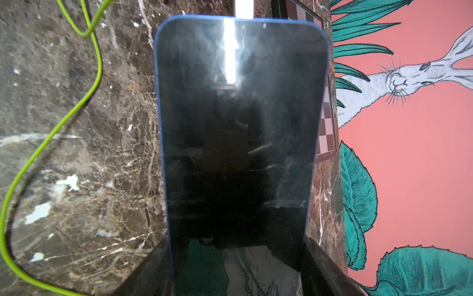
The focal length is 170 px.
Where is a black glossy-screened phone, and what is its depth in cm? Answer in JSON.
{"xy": [242, 72], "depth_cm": 6.7}
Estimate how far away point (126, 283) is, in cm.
6.2
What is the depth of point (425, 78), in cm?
36.0
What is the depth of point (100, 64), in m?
0.140
